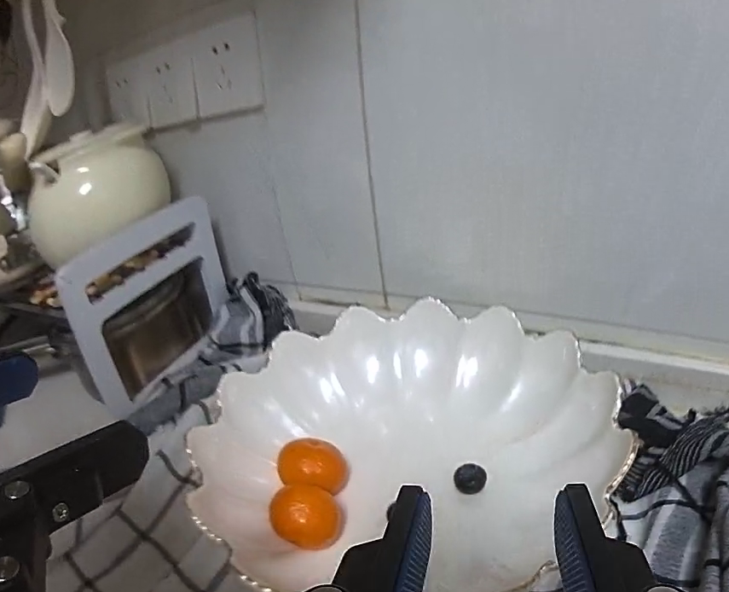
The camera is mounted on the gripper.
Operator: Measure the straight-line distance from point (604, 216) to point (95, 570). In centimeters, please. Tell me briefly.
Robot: approx 45.4 centimeters
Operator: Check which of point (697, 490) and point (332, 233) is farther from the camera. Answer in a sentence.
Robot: That's point (332, 233).
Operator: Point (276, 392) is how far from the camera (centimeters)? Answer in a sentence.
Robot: The depth is 39.3 centimeters.
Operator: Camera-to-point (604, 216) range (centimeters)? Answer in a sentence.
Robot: The camera is 34.7 centimeters from point (604, 216).
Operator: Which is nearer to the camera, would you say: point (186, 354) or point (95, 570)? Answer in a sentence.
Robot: Point (95, 570) is closer to the camera.
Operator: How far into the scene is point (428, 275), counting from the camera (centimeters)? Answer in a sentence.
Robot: It's about 45.1 centimeters away.
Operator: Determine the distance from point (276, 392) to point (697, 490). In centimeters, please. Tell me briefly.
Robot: roughly 30.7 centimeters
